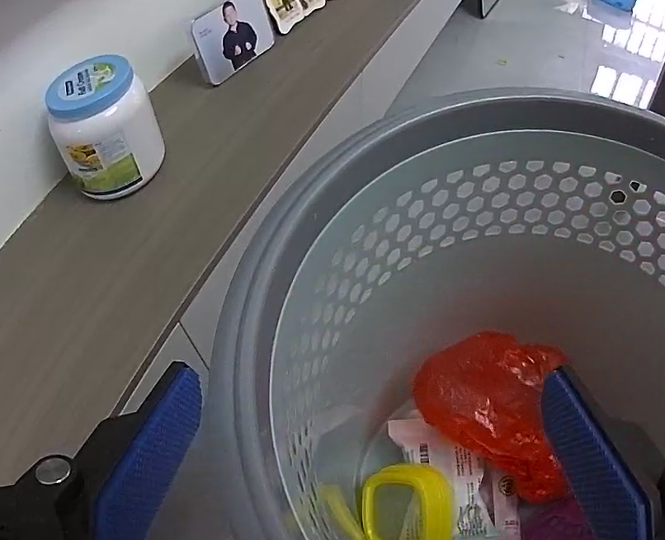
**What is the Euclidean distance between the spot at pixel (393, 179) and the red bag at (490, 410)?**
Approx. 5.7 in.

